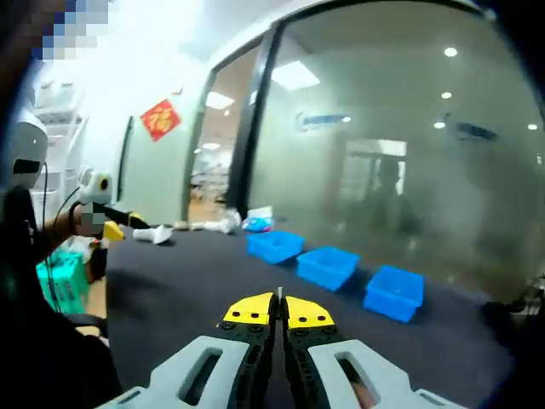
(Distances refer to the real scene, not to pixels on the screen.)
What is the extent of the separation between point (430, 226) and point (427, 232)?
2.1 centimetres

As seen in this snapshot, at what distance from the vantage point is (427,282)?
39.6 centimetres

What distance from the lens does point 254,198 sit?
0.98 metres

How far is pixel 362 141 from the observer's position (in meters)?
0.59

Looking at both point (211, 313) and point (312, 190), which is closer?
point (211, 313)

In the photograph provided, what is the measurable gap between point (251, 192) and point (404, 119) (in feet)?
2.72

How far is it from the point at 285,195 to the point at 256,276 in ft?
1.61

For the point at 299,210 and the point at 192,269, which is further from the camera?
the point at 299,210

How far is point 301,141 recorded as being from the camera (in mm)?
767

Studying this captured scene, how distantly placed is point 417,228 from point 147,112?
2.10 m

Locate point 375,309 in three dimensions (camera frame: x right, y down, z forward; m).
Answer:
(0.187, 0.196, 0.284)

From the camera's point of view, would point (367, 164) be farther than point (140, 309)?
Yes

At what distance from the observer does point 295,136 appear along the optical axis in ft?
2.60

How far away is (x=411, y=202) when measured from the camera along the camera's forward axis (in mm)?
478

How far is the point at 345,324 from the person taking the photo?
25.3 centimetres

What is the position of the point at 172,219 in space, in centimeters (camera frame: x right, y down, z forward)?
(-110.1, 8.8, 160.2)

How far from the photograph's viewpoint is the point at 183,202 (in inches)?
65.33

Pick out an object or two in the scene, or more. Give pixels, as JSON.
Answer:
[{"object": "screw", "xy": [279, 292]}]
